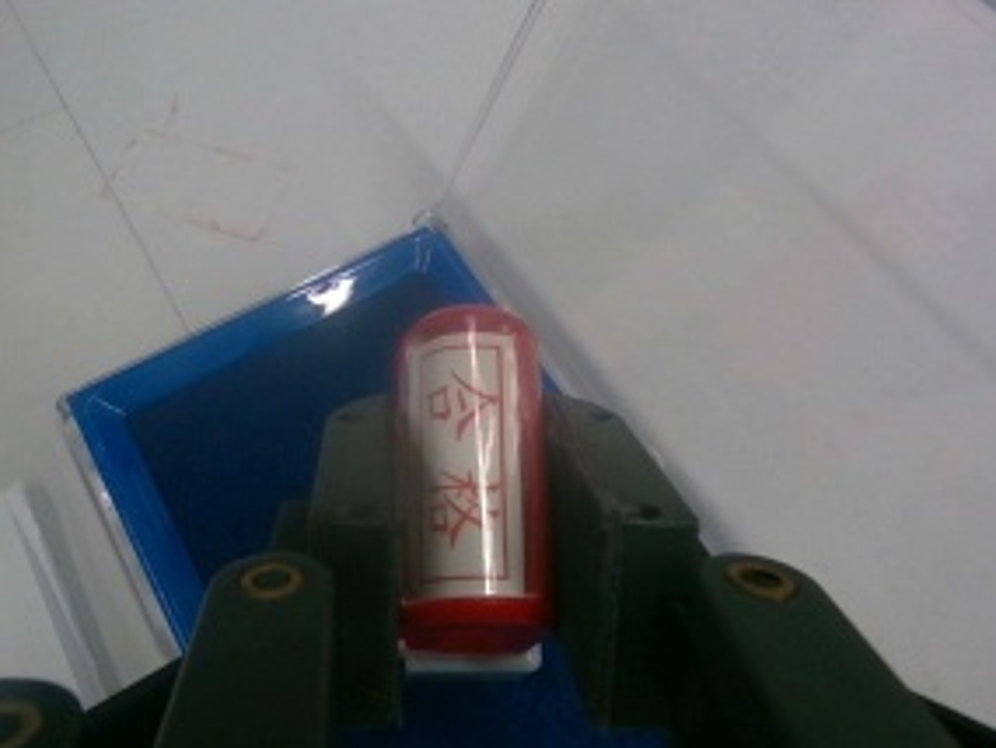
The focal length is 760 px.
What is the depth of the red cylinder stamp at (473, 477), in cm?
10.0
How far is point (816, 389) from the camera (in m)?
0.163
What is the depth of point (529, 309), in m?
0.171
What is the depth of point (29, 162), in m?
0.187
